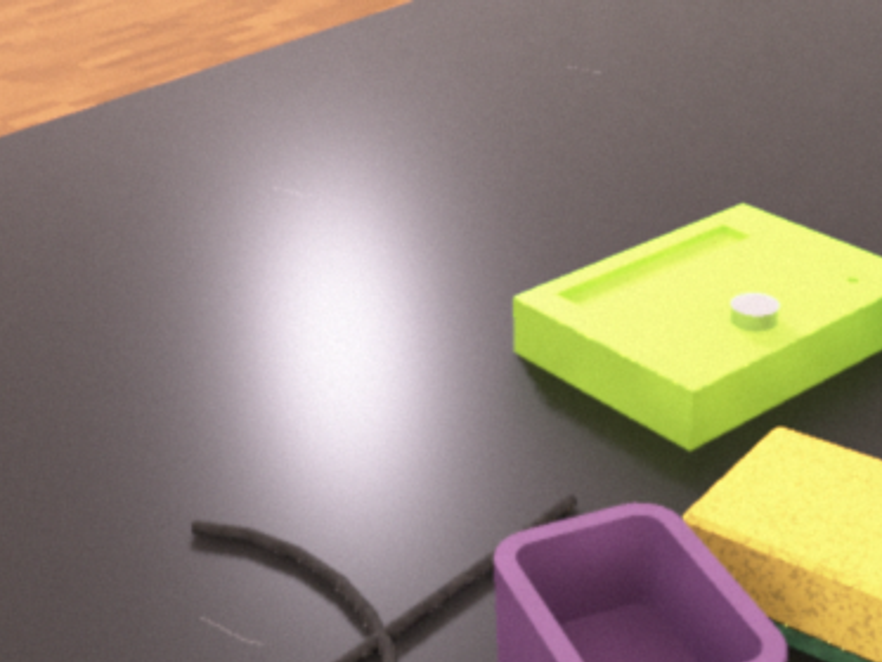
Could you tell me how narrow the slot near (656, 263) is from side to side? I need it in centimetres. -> 1.6
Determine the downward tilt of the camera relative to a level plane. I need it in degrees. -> 28
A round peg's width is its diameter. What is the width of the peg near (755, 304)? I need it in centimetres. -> 1.8
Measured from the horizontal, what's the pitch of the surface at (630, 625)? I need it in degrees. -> 0
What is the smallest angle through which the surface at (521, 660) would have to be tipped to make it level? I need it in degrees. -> 90
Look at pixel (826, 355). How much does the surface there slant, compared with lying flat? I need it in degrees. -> 90
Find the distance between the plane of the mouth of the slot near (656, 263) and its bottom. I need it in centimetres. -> 0.4
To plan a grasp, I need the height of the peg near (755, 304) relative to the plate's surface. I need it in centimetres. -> 0.7
